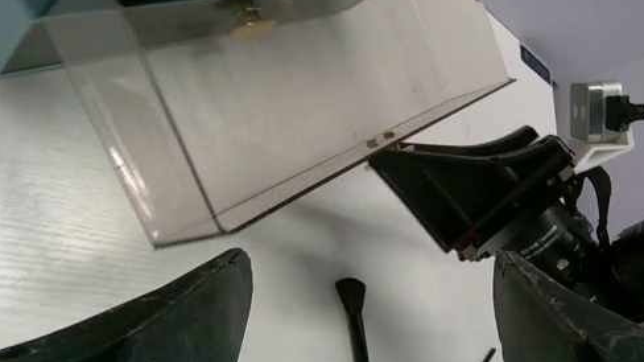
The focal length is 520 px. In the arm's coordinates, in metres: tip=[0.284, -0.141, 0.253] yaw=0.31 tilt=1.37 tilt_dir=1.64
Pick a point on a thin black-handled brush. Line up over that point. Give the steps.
Thin black-handled brush: pixel (350, 289)
Where the gripper would land: (63, 329)
Offset right in the image ≈ 0.218 m
Offset up in the image ≈ 0.056 m
Image right, in the arm's axes = (cos(yaw), sin(yaw)) = (cos(0.31), sin(0.31)) = (0.952, 0.305)
Image up, in the arm's axes = (-sin(yaw), cos(yaw)) = (-0.305, 0.952)
Move = offset right × image right + offset up × image up = 0.218 × (0.952, 0.305) + 0.056 × (-0.305, 0.952) = (0.190, 0.120) m
Goal = tip + move = (0.284, -0.141) + (0.190, 0.120) = (0.474, -0.021) m
Length of the move = √(0.190² + 0.120²) = 0.225 m
Lined up already (within 0.02 m)? 0.225 ≥ 0.02, so no
